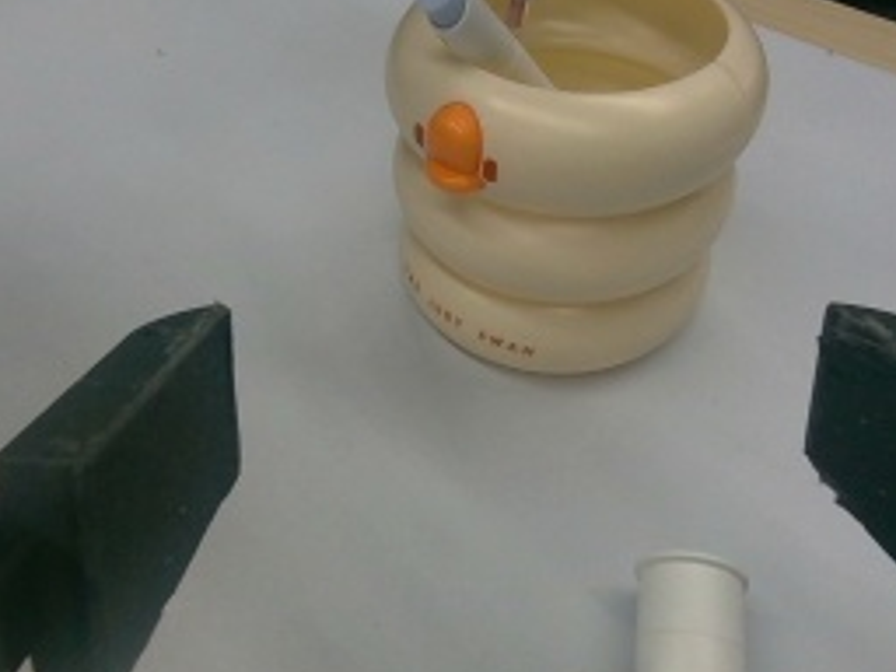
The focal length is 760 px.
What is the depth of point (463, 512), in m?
0.21
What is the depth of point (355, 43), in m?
0.39
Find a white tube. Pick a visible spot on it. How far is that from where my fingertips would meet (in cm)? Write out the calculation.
Where the fingertips would meet: pixel (513, 357), depth ~ 11.2 cm
White tube: pixel (687, 621), depth ~ 16.4 cm
Forward = object depth - fingertip depth = 16.4 - 11.2 = 5.2 cm
Right of the fingertips ~ 4.2 cm
Down from the fingertips ~ 6.1 cm
Straight-line distance = sqrt(forward**2 + right**2 + down**2) = sqrt(5.2**2 + 4.2**2 + 6.1**2) = 9.0 cm
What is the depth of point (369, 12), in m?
0.41
